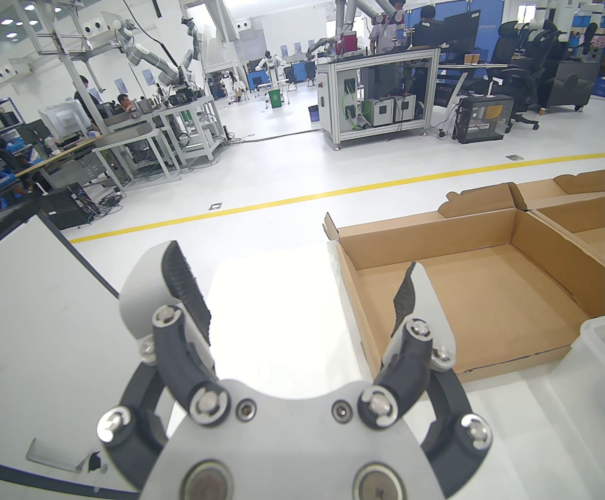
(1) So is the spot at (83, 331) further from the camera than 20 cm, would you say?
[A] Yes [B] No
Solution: [A] Yes
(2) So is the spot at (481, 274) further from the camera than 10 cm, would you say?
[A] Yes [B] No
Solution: [A] Yes
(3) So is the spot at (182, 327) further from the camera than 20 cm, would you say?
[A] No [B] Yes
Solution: [A] No
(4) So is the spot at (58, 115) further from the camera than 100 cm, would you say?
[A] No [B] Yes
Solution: [B] Yes
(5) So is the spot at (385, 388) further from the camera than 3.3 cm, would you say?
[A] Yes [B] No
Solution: [A] Yes
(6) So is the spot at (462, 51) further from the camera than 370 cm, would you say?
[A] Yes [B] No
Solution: [B] No
